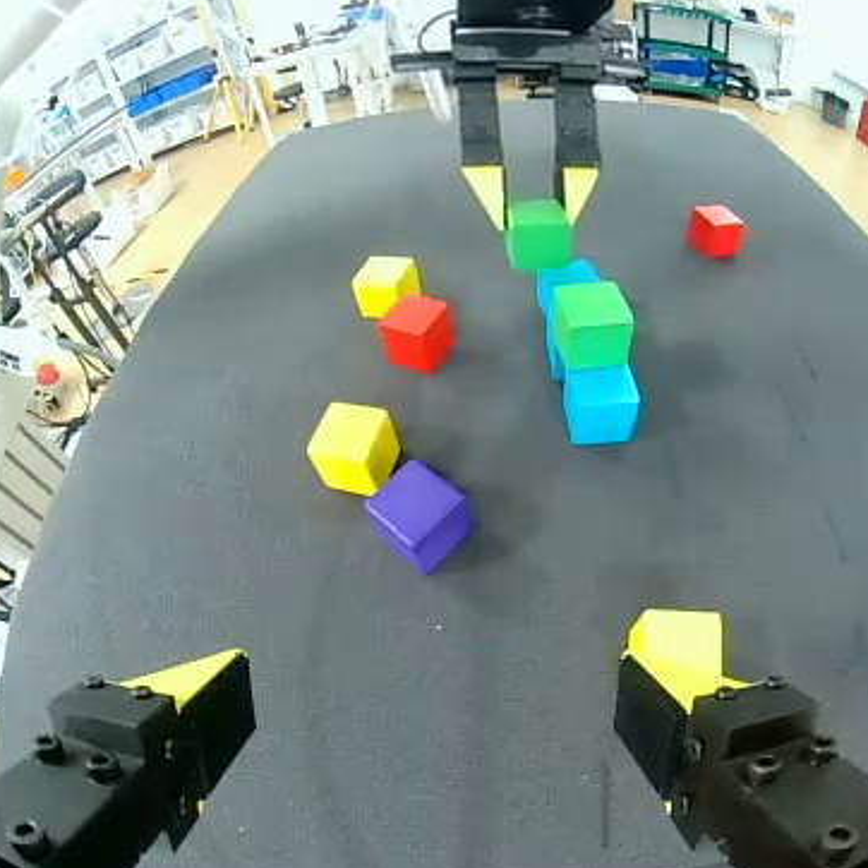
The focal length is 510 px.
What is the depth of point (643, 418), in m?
0.24
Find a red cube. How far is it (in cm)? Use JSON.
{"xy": [418, 329], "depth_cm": 25.7}
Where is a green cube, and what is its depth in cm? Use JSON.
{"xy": [593, 320], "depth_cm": 20.4}
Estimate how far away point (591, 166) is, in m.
0.22
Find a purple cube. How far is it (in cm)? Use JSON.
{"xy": [418, 509], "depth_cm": 19.8}
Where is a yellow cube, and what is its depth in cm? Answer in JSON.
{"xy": [353, 449], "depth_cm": 21.7}
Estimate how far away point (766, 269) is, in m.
0.30
